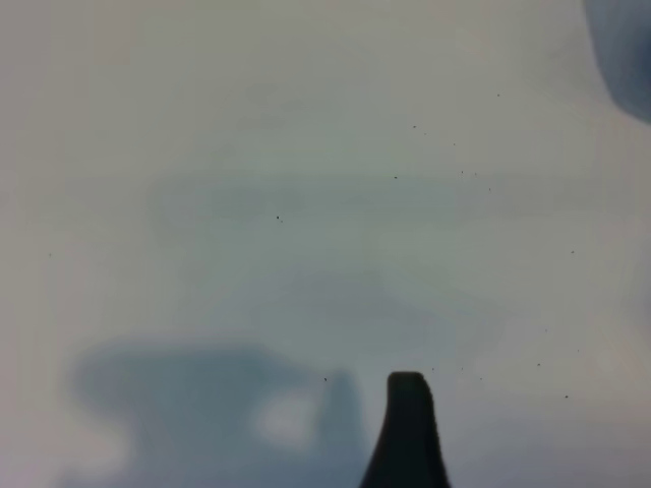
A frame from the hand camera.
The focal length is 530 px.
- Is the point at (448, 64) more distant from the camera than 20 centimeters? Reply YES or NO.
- YES
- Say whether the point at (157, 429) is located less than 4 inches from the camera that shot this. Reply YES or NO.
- NO
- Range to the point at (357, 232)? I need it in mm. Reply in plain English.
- From the viewpoint of this photo, the point at (357, 232) is 329 millimeters away.
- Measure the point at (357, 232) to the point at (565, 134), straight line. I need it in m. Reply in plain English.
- The direct distance between the point at (357, 232) and the point at (565, 134) works out to 0.163 meters.
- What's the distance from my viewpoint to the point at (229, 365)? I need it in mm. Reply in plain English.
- The point at (229, 365) lies at roughly 291 millimeters from the camera.
